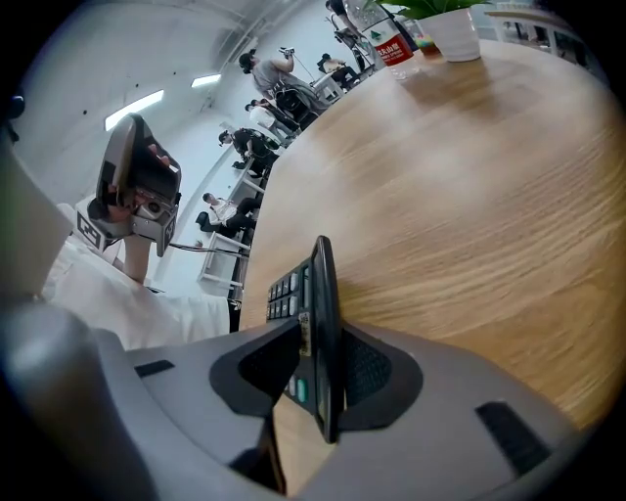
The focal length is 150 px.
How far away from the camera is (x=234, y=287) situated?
2.860m

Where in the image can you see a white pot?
(455,34)

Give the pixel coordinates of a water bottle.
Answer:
[391, 40]
